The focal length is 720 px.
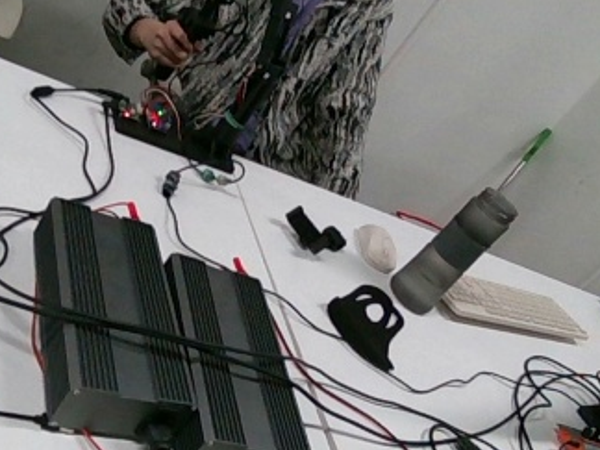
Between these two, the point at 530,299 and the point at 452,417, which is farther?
the point at 530,299

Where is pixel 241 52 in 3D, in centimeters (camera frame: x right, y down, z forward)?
(-12.6, -36.2, 155.2)

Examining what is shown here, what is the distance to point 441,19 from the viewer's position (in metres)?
2.377

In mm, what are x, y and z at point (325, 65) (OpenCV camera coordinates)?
(52, -345, 1613)

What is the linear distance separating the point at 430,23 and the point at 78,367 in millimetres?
2049

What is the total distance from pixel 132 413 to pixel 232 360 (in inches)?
4.80

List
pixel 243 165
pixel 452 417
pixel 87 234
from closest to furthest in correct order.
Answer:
pixel 87 234
pixel 452 417
pixel 243 165

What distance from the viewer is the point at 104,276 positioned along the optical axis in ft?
2.178

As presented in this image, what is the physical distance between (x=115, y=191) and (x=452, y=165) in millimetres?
2084

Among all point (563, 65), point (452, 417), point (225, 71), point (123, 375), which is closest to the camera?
point (123, 375)

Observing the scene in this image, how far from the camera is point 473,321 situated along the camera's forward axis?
1.244 metres

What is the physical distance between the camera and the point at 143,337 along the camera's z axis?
2.080ft

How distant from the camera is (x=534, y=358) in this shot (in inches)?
50.03

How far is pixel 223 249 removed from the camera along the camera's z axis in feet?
3.072

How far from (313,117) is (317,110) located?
0.059ft

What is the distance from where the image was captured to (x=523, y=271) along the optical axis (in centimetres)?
159.1

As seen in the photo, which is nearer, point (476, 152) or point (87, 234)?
point (87, 234)

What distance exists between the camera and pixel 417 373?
1003 mm

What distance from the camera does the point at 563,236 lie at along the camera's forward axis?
2654 millimetres

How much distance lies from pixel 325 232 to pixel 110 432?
0.576m

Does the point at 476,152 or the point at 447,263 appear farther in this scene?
the point at 476,152

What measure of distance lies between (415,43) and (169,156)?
1558 millimetres

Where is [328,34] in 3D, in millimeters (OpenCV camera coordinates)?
(59, -407, 1592)
